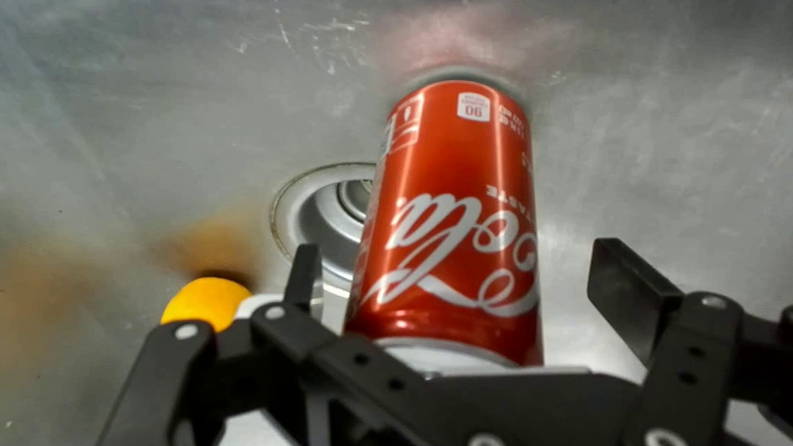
the can width across (cm)	5
distance camera to the can (cm)	14
